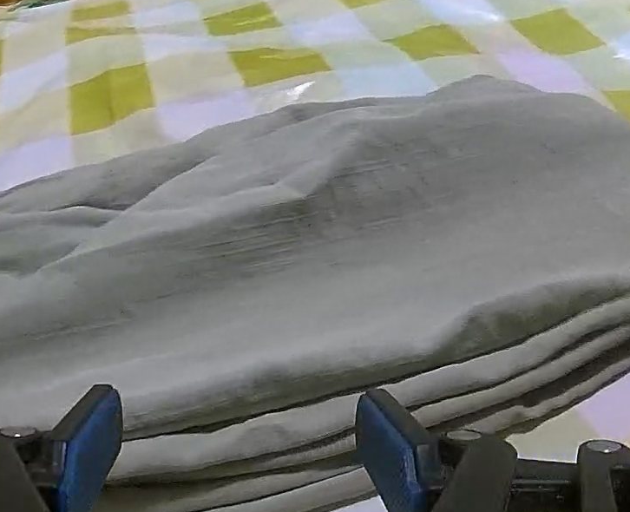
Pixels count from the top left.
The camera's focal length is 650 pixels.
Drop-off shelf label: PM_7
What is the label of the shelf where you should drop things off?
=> PM_7
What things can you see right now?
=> I can see a folded grey fabric item, a checked cloth beneath it and my own gripper jaws.
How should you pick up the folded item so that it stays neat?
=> Grip all the layers together and lift gently.
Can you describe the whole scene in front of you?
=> A folded grey fabric item lies in several layers on a checked cloth patterned in green, white and pale purple. The two jaws of my gripper, with blue inner pads, are at the bottom of the view, close to the folded edge.
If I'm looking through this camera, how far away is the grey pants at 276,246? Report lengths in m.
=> 0.236
